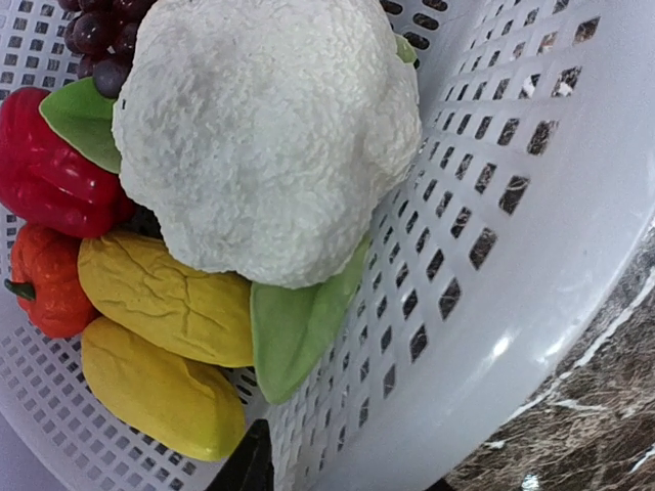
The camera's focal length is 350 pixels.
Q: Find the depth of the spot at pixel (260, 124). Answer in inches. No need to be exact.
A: roughly 3 inches
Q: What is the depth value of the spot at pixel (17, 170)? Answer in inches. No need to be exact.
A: roughly 5 inches
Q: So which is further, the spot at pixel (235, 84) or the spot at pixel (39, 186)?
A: the spot at pixel (39, 186)
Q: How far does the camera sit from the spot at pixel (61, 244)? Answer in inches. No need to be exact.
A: roughly 6 inches
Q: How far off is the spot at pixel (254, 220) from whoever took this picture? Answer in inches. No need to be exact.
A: roughly 3 inches
